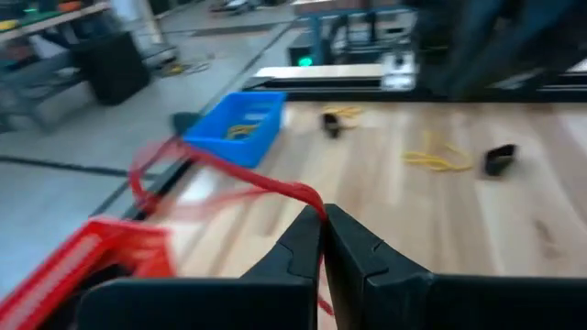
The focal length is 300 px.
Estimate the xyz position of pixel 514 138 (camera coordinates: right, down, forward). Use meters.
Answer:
(0.307, -0.040, 0.412)

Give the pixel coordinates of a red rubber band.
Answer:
(220, 174)

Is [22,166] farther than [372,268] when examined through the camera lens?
Yes

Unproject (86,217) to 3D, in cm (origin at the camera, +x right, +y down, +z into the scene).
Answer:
(-123.7, 29.8, 174.3)

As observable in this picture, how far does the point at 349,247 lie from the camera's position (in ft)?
0.233

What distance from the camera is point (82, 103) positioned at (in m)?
3.255

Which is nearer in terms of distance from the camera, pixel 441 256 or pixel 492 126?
pixel 441 256

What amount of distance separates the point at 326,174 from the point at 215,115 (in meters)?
0.225

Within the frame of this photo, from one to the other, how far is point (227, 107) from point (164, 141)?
1.989 metres

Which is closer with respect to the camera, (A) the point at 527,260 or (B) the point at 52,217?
(A) the point at 527,260

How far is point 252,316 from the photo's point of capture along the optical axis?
0.036 meters

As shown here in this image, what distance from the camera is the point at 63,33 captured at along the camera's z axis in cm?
298.2

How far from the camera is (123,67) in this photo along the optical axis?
3071mm

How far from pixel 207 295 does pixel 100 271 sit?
0.354 meters

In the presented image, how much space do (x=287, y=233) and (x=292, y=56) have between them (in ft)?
6.787

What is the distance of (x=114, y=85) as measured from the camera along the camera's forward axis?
9.861ft

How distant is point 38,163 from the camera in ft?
7.722

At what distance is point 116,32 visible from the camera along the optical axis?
3110 mm
